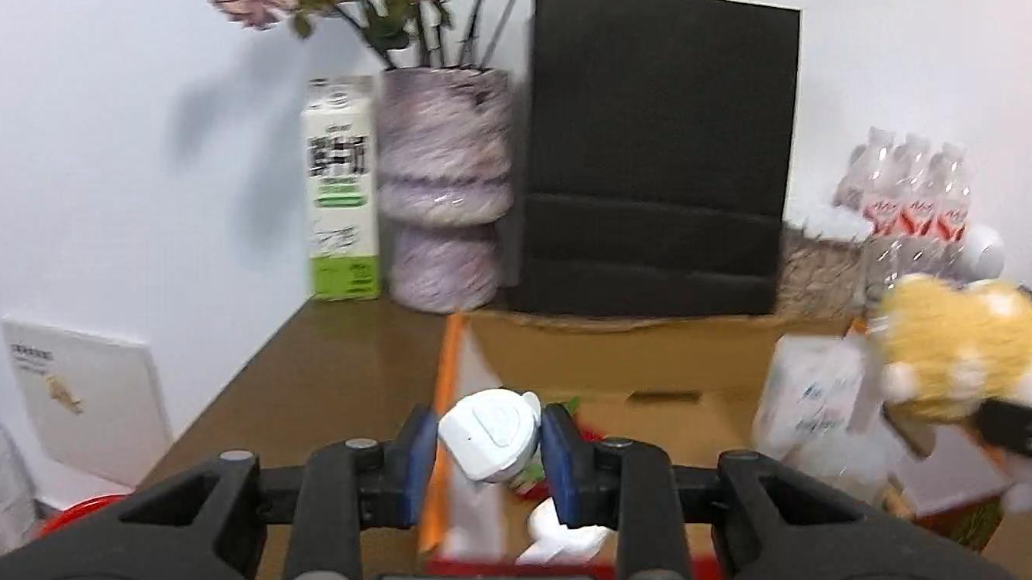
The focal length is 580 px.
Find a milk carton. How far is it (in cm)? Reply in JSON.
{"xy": [340, 193], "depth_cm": 57.3}
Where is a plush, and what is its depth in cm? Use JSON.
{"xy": [958, 359], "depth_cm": 16.1}
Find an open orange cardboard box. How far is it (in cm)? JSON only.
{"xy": [447, 378], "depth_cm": 32.2}
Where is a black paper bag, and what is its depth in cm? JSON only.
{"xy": [658, 155], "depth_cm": 51.6}
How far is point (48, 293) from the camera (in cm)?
79.9
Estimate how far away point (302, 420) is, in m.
0.399
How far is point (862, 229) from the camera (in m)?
0.502
